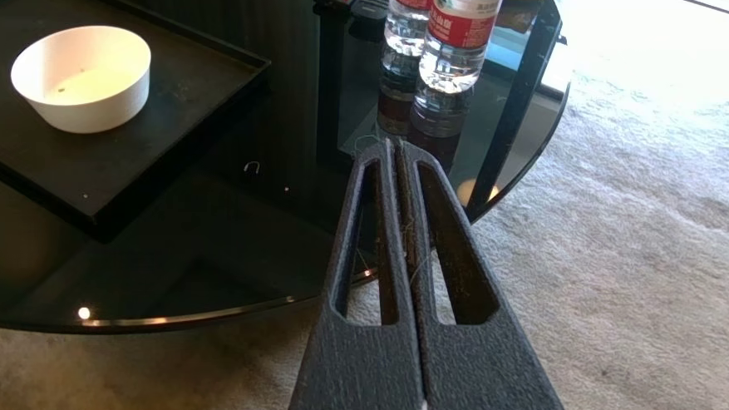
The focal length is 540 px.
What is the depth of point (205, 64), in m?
0.56
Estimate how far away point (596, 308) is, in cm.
92.7
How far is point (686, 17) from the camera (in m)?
1.55
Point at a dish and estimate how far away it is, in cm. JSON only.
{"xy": [81, 77], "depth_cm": 52.6}
